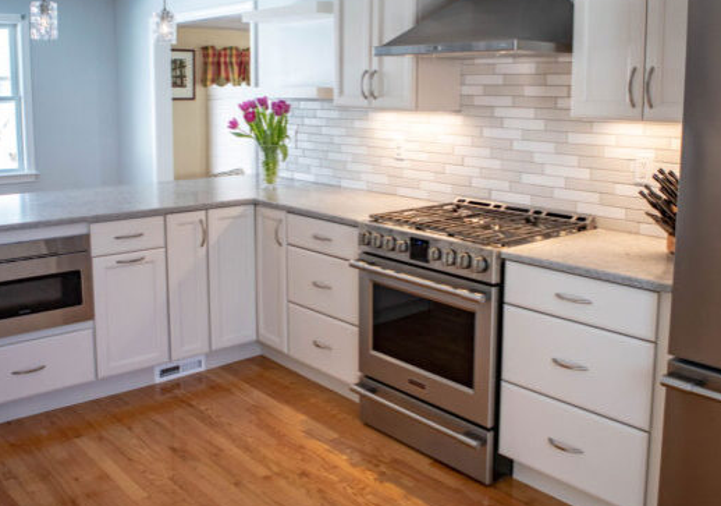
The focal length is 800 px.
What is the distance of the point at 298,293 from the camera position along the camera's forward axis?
405cm

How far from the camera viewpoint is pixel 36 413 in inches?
150

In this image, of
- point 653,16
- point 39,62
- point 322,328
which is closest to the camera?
point 653,16

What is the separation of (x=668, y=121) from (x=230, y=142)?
576cm

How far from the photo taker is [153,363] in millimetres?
4045

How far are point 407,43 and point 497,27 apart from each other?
459 millimetres

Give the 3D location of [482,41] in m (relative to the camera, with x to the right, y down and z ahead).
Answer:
(0.47, -0.82, 3.05)

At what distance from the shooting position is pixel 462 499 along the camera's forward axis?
9.86ft

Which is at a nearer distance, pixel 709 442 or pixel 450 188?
pixel 709 442

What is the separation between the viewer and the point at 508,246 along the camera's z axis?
9.75 feet

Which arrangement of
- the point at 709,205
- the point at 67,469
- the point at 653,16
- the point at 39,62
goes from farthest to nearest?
the point at 39,62, the point at 67,469, the point at 653,16, the point at 709,205

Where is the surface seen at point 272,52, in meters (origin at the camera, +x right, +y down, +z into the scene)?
(-0.53, -1.21, 4.81)

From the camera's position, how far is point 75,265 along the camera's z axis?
3.71 metres

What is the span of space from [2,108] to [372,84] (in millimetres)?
4723

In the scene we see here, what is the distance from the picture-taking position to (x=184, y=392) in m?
4.05

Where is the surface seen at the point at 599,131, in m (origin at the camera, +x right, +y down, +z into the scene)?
(0.99, -0.50, 3.30)

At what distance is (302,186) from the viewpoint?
478 centimetres

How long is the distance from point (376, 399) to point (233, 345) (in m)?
1.14

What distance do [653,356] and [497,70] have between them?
1.65m

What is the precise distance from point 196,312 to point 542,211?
1.84 m

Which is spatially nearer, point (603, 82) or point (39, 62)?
point (603, 82)

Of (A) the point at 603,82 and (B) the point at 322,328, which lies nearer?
(A) the point at 603,82

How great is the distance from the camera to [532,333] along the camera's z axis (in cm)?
289
